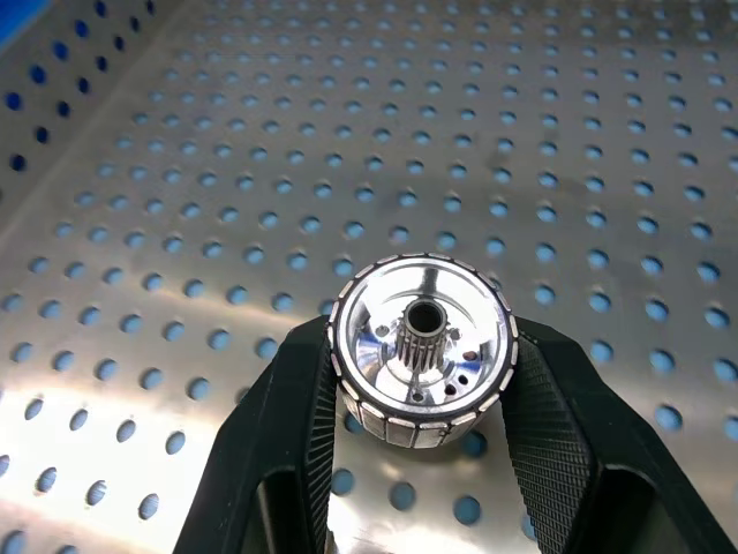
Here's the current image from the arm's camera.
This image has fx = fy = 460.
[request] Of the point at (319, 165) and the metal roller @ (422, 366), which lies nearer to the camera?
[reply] The metal roller @ (422, 366)
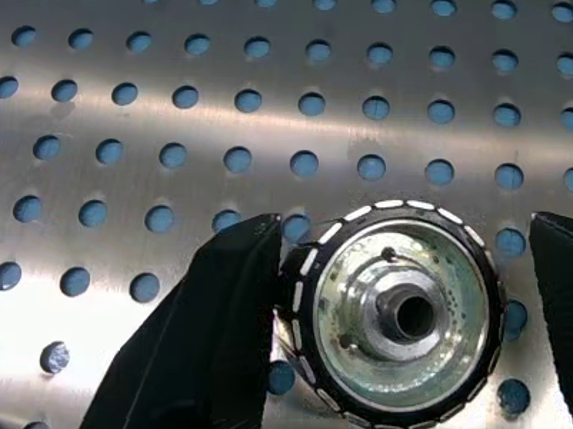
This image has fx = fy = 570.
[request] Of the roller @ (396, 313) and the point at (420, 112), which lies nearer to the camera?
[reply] The roller @ (396, 313)
